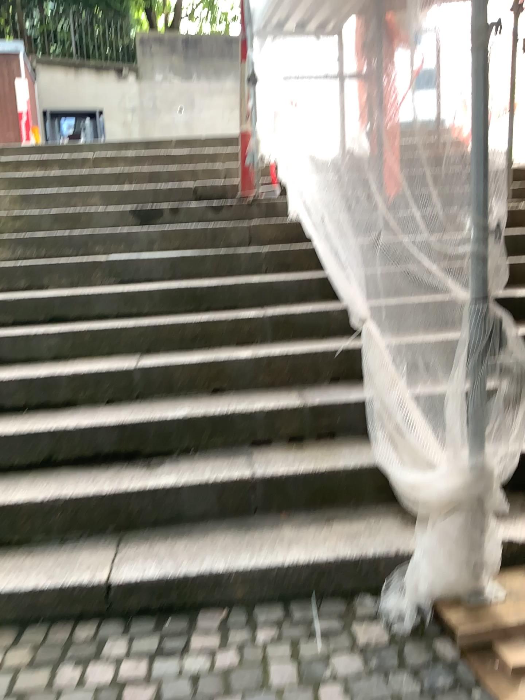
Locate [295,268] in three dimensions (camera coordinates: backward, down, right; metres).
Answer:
(-3.69, -0.47, 0.22)

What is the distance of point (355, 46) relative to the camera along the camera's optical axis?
9.23 feet

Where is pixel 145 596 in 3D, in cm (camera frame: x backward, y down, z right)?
(-197, 86, -39)

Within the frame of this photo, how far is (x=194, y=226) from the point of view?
4117mm

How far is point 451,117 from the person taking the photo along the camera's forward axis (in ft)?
5.89

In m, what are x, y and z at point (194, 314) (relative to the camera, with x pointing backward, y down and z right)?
(-3.30, -0.16, -0.38)

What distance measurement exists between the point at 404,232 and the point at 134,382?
4.79 ft

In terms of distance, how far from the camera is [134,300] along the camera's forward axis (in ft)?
11.2

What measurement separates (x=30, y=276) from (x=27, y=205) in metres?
1.02

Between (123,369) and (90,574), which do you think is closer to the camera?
(90,574)

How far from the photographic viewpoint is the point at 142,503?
2320 mm

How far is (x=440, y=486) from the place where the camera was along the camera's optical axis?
1.96 meters

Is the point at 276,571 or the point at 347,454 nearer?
the point at 276,571

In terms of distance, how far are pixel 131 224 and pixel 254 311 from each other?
139cm

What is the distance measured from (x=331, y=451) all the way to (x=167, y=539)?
0.76m

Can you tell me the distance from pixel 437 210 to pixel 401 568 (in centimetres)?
125

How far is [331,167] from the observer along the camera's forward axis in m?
3.26

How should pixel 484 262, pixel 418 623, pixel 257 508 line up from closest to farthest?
pixel 484 262 → pixel 418 623 → pixel 257 508

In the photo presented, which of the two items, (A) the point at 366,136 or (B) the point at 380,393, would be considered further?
(A) the point at 366,136

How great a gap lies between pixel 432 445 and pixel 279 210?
2.55m

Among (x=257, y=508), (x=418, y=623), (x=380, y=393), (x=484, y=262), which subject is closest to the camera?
(x=484, y=262)

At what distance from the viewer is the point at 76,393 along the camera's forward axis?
281 centimetres

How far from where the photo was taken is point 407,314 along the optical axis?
7.91ft
